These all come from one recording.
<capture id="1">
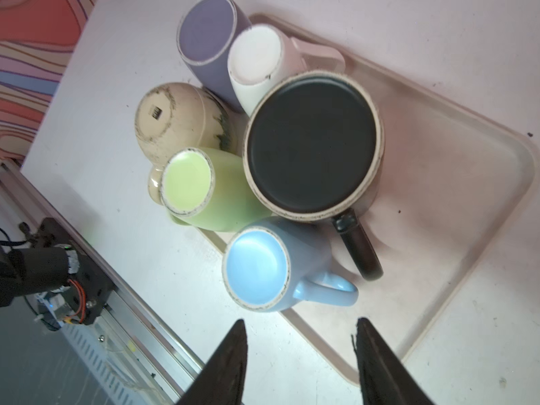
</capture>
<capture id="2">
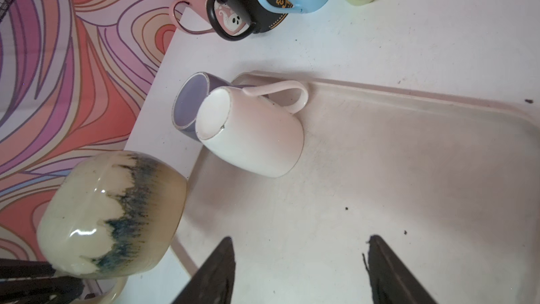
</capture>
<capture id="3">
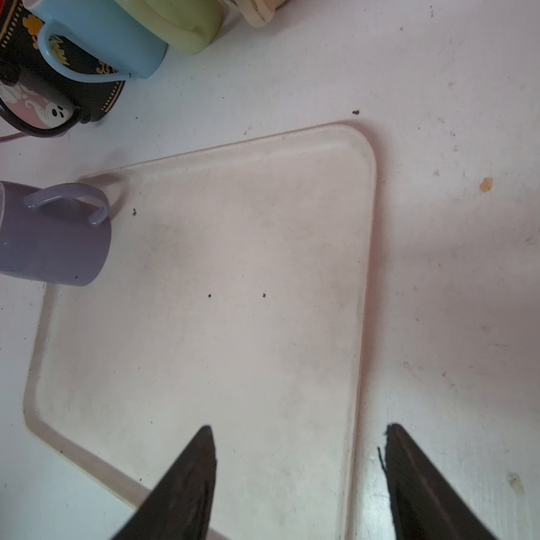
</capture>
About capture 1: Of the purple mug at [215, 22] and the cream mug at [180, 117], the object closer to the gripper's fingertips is the cream mug.
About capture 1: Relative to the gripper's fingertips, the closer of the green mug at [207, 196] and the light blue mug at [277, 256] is the light blue mug.
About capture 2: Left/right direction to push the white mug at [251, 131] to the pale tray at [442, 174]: right.
